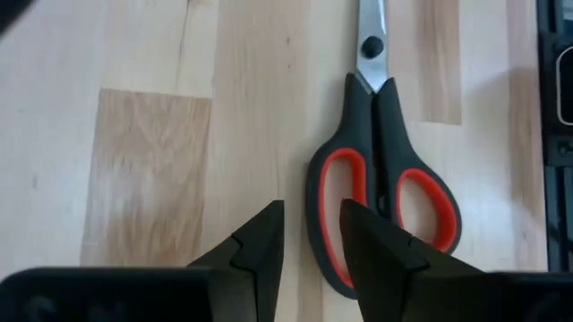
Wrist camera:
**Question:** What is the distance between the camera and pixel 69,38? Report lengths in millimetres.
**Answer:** 120 mm

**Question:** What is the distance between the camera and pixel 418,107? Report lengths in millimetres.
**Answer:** 150 mm

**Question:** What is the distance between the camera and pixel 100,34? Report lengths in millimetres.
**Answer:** 123 mm

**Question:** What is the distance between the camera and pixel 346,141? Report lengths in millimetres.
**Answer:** 131 mm

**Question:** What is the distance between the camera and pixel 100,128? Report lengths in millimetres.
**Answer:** 120 mm

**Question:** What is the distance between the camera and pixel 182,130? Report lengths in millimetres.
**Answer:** 126 mm

